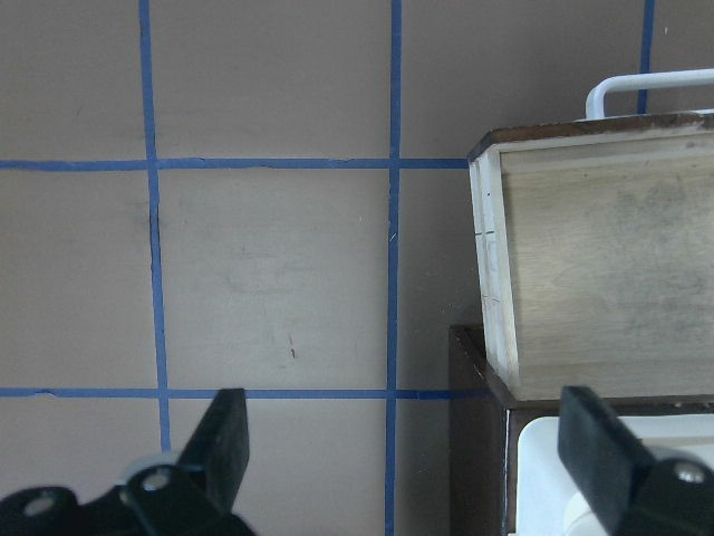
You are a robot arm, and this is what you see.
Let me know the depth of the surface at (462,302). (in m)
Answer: Around 0.532 m
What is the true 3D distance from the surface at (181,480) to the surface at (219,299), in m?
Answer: Around 0.449 m
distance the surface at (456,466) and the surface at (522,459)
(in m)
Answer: Around 0.199 m
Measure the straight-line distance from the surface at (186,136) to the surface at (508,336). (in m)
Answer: Around 0.358 m
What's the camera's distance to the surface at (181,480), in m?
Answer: Around 0.100 m
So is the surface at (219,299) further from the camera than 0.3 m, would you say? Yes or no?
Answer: Yes
